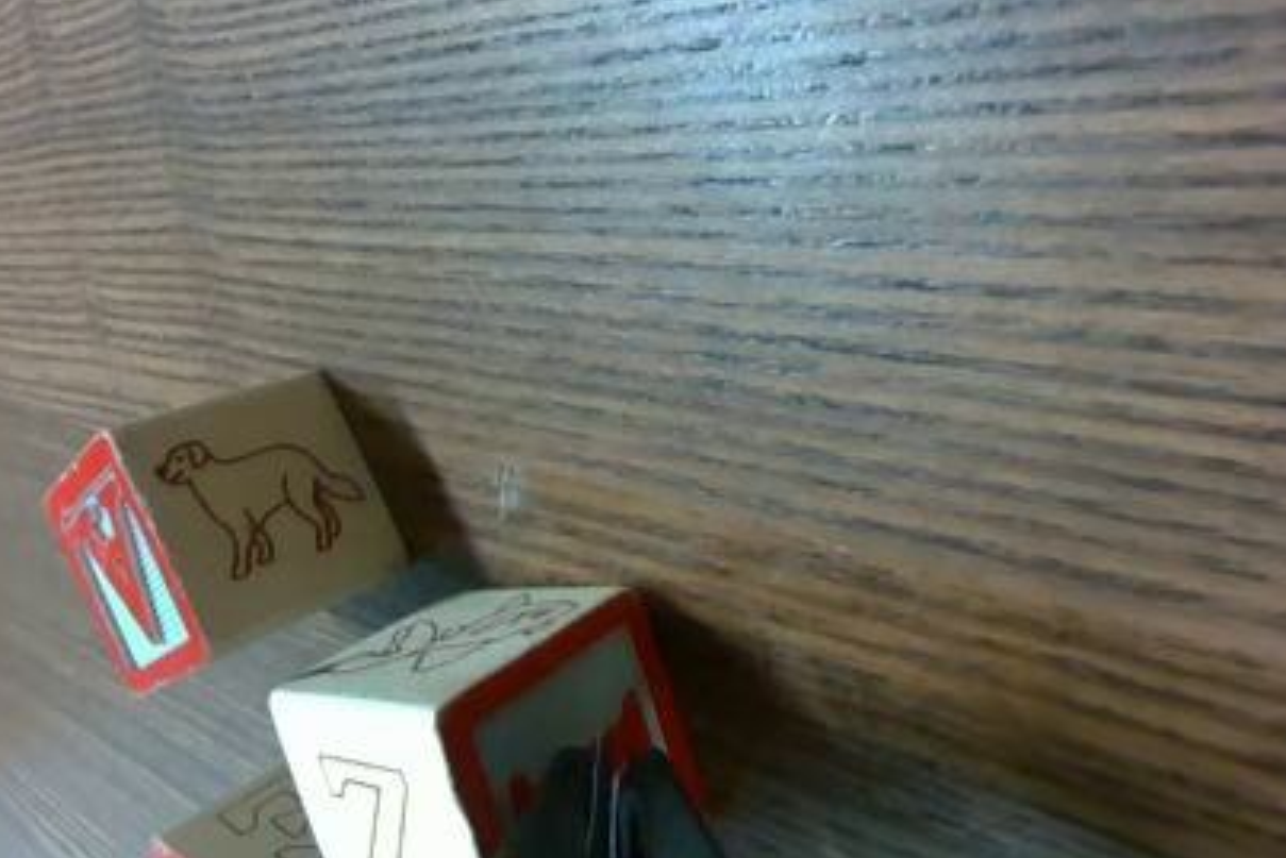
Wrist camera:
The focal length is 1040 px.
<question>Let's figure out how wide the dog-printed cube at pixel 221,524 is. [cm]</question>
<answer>Around 2.8 cm across.</answer>
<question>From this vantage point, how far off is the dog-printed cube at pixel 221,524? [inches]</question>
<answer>4.7 in or so.</answer>
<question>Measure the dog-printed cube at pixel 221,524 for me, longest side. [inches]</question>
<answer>Probably 1.5 in.</answer>
